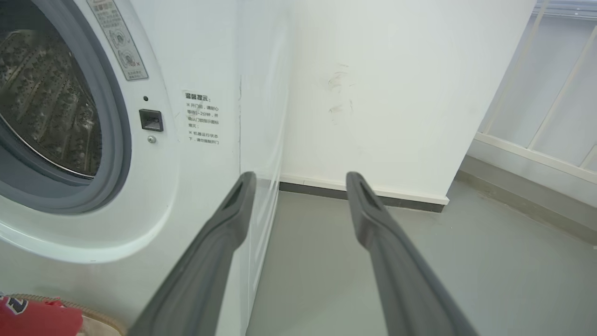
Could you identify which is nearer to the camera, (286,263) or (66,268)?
(66,268)

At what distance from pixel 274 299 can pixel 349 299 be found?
0.20 m

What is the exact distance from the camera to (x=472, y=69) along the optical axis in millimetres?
736

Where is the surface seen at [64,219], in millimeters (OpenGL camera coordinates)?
(-355, -82, -335)

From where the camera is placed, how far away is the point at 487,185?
1.17m

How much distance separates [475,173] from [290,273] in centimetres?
117.6

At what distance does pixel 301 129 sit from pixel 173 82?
694 millimetres

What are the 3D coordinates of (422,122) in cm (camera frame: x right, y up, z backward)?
(44.9, 15.3, -82.8)

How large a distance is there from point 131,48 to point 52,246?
0.38m

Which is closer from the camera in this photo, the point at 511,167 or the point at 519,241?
the point at 519,241

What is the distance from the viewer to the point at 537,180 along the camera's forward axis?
3.949 ft

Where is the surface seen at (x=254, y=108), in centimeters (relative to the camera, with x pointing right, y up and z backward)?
(-5.1, 6.7, -27.4)

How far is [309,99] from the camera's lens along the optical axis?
82.9 centimetres

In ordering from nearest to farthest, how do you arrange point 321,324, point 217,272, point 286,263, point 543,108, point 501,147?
point 217,272 → point 321,324 → point 286,263 → point 543,108 → point 501,147

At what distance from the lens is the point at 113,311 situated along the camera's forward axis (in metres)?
0.42

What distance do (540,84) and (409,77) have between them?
2.903ft

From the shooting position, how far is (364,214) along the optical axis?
0.09 m

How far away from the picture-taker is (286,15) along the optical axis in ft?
1.33

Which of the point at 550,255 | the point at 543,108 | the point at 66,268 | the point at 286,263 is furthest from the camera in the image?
the point at 543,108

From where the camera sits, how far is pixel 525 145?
46.32 inches

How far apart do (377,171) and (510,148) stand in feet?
2.92

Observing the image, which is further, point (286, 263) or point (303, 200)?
point (303, 200)

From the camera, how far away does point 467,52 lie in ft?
2.35
